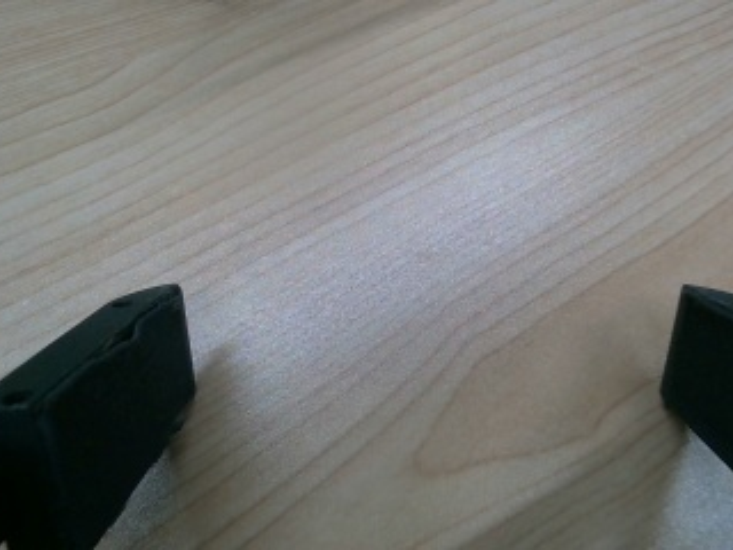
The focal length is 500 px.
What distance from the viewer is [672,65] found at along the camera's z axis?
135 millimetres

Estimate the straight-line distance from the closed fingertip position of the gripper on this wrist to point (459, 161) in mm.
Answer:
38

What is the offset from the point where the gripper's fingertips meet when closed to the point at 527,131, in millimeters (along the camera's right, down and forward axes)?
(29, -44, 12)

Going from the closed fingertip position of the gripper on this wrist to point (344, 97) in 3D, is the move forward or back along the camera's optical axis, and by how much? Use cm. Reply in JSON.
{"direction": "forward", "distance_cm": 1.8}

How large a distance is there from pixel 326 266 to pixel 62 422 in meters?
0.060

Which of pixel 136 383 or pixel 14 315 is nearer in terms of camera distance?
pixel 136 383

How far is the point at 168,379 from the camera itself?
7.9cm

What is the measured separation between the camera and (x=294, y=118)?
0.128m

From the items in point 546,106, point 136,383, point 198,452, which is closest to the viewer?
point 136,383

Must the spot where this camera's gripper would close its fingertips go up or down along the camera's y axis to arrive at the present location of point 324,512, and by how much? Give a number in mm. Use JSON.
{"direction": "down", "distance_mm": 34}

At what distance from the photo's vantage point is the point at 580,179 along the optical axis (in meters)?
0.118

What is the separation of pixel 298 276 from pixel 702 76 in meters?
0.123

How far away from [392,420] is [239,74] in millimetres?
100

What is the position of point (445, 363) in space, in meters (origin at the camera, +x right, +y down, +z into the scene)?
(0.016, 0.017, 0.098)

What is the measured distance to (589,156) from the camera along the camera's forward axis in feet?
0.397

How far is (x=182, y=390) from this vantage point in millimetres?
89

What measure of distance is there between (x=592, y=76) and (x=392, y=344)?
9.4cm

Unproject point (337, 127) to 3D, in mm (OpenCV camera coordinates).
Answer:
(-7, -37, 127)

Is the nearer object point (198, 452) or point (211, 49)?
point (198, 452)

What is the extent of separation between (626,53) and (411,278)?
0.095m

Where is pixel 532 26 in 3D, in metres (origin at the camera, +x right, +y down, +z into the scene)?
(0.048, -0.072, 0.143)

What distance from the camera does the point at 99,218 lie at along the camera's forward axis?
0.377 feet

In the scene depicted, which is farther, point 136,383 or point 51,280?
point 51,280

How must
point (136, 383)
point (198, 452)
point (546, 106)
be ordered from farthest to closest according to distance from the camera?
point (546, 106) → point (198, 452) → point (136, 383)

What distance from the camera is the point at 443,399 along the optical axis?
9.5 cm

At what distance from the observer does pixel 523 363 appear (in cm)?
9.8

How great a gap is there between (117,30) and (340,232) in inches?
3.76
